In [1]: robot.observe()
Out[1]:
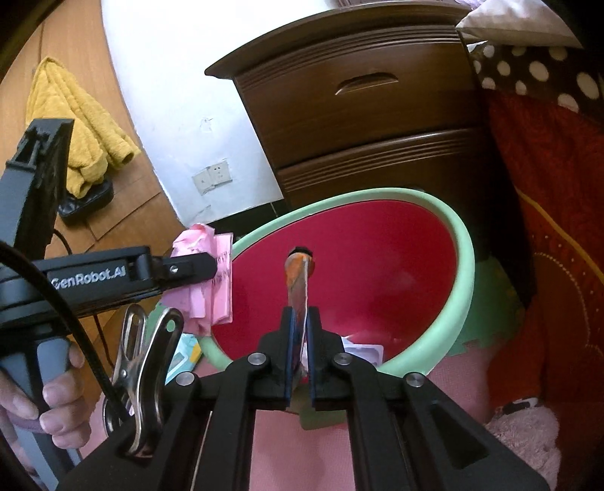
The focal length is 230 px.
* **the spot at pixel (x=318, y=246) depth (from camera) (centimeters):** 31.4
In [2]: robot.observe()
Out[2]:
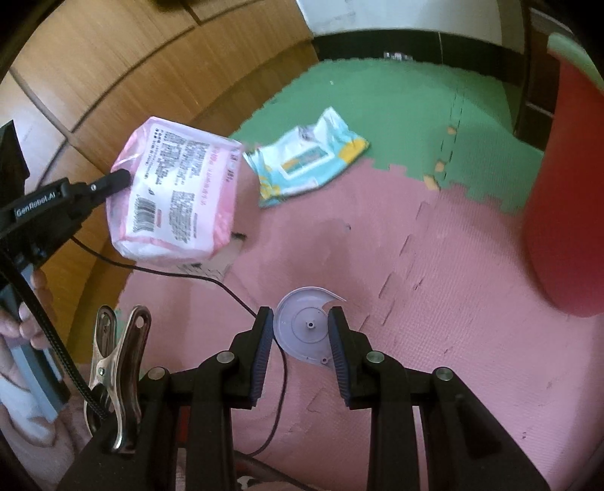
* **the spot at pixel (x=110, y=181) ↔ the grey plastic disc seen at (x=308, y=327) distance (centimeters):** 21.3
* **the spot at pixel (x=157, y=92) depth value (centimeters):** 36.2
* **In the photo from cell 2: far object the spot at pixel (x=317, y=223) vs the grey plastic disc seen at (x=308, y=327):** spot at pixel (x=317, y=223)
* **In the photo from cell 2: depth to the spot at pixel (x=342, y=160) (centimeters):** 35.4
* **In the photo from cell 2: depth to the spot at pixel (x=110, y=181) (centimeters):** 15.3
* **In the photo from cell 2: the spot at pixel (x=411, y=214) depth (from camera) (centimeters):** 29.2
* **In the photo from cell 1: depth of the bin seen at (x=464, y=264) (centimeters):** 12.2
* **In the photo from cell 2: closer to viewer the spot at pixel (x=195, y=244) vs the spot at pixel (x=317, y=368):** spot at pixel (x=195, y=244)
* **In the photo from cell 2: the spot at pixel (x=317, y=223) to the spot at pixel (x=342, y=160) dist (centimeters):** 11.7
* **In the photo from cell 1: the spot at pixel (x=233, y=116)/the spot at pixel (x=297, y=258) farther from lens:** spot at pixel (x=233, y=116)
